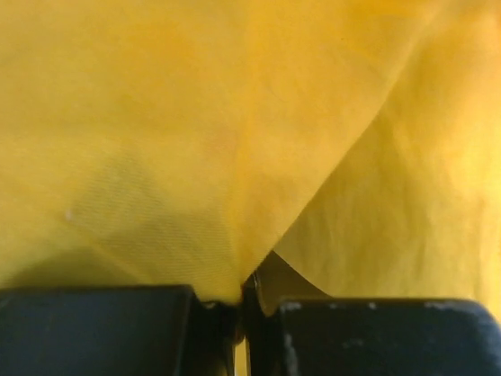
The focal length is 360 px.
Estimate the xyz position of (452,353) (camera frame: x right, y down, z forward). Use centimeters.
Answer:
(1.7, 1.4, 3.1)

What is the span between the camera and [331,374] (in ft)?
0.097

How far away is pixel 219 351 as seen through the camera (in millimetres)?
55

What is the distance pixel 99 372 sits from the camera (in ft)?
0.096

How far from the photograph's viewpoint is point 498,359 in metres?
0.031

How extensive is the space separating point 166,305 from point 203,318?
0.011 m

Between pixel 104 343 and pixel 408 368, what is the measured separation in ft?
0.086

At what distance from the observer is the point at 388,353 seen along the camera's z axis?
3.1 cm

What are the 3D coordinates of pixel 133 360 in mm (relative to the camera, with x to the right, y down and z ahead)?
(-10, 15, 30)

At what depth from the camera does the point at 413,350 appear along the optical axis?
31 mm

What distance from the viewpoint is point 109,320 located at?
3.2 cm

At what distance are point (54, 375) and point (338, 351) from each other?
2.4 centimetres

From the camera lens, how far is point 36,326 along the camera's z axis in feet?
0.103
